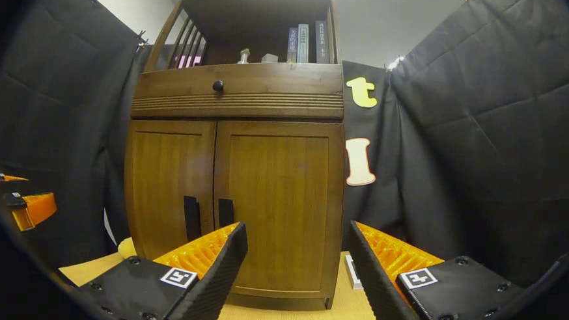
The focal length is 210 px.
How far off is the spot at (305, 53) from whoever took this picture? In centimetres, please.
58 centimetres

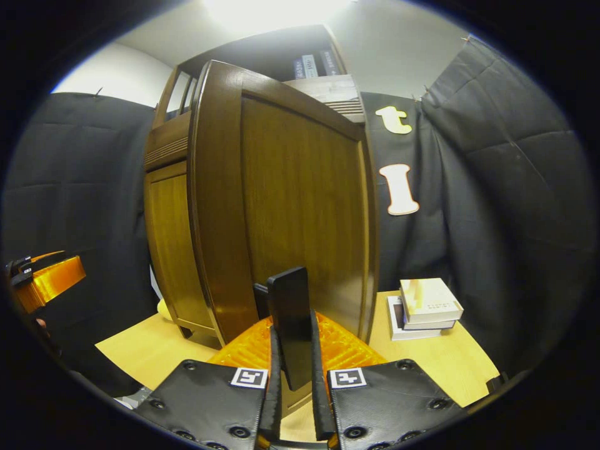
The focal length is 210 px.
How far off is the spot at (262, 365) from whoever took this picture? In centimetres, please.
7 centimetres

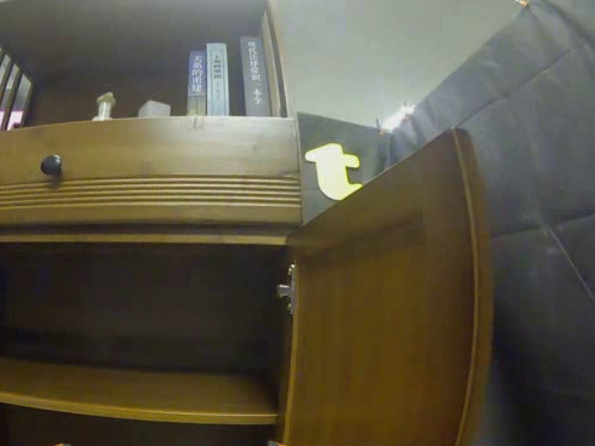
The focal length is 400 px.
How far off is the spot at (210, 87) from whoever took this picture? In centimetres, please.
62 centimetres

